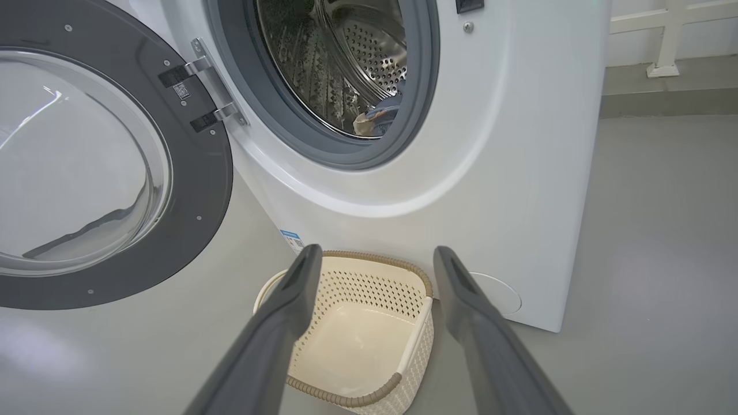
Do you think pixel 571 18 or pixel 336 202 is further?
pixel 336 202

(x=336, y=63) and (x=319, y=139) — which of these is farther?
(x=336, y=63)

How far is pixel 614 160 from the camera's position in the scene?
628mm

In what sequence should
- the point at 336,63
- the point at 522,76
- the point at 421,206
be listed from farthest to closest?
1. the point at 336,63
2. the point at 421,206
3. the point at 522,76

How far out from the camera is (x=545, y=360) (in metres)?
0.375

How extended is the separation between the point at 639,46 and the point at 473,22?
0.860 metres

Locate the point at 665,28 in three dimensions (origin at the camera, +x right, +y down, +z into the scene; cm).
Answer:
(72.3, -43.5, 63.1)

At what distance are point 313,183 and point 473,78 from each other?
0.304 metres

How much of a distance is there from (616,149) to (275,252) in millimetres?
916

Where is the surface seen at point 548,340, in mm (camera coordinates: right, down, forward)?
(257, 192, 393)

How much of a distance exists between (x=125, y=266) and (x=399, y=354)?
18.21 inches

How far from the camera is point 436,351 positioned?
0.432m

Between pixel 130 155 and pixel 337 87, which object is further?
pixel 337 87

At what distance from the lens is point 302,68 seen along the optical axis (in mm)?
567

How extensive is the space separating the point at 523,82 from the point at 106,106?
0.477 meters

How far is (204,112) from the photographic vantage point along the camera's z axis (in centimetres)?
41.8

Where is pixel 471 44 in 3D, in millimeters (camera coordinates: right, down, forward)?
(85, -135, 229)

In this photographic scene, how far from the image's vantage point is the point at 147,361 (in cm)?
62.4

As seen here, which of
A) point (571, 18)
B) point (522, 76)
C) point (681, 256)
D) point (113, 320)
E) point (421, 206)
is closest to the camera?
point (571, 18)

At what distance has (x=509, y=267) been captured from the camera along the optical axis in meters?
0.344

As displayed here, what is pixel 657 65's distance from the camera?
0.682 metres

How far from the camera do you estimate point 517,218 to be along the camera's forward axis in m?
0.292

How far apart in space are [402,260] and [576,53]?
0.335 meters
